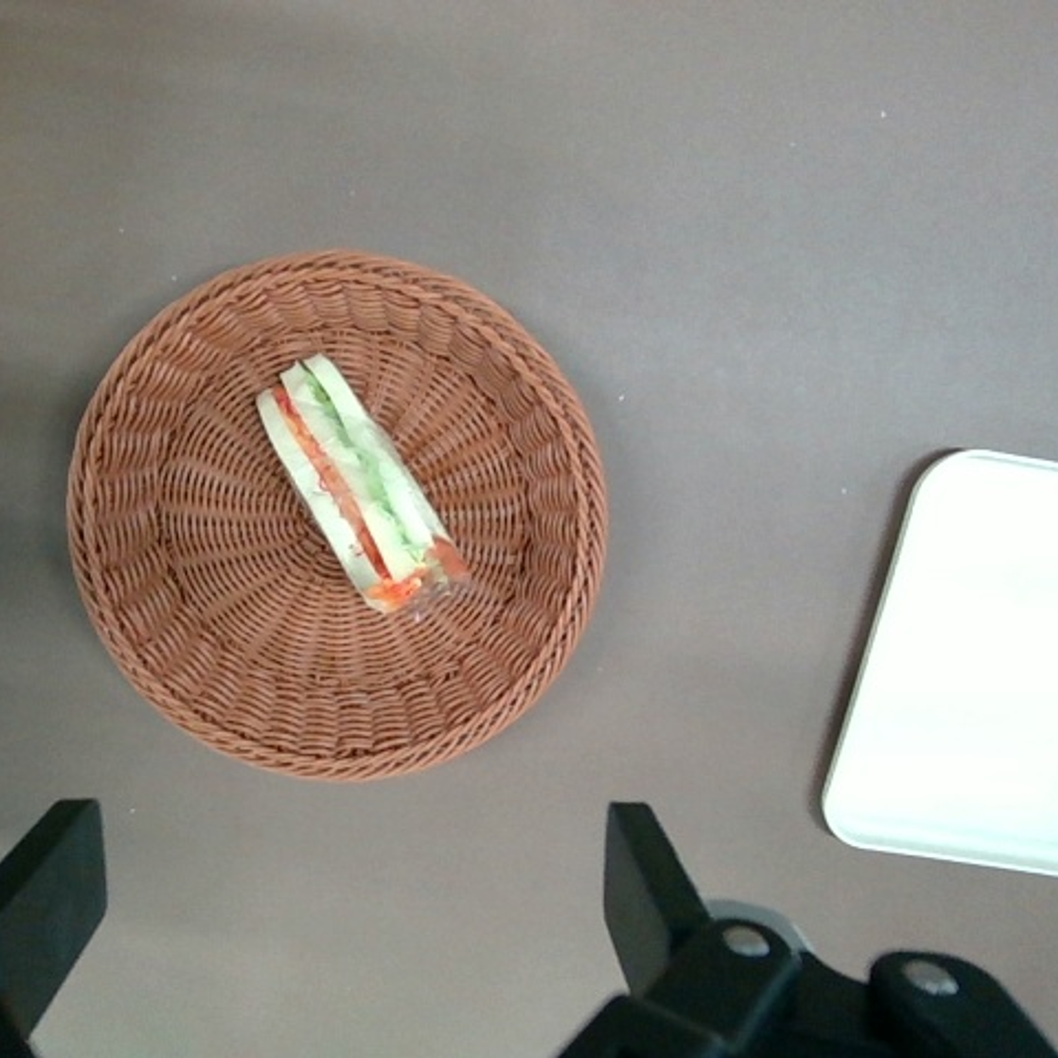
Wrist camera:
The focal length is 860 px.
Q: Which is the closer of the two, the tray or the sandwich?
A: The sandwich.
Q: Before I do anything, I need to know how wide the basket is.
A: About 29.5 centimeters.
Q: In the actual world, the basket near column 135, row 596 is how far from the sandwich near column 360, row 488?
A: About 16.9 centimeters.
